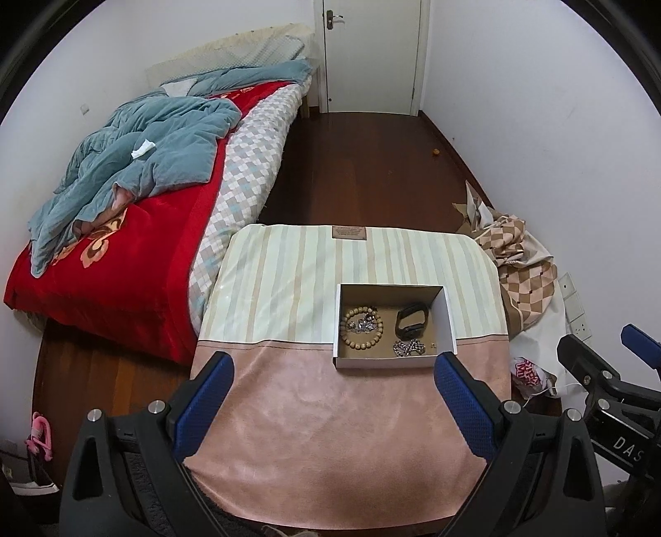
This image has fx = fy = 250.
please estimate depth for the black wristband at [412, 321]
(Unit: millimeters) 437 mm.
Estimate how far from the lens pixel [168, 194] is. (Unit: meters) 0.593 m.
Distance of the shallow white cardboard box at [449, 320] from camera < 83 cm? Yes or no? Yes.
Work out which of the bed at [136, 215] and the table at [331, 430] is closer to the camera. The table.
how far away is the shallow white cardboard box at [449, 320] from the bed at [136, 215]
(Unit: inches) 31.6 in.
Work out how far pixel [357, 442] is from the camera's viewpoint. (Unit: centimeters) 33.1 cm.
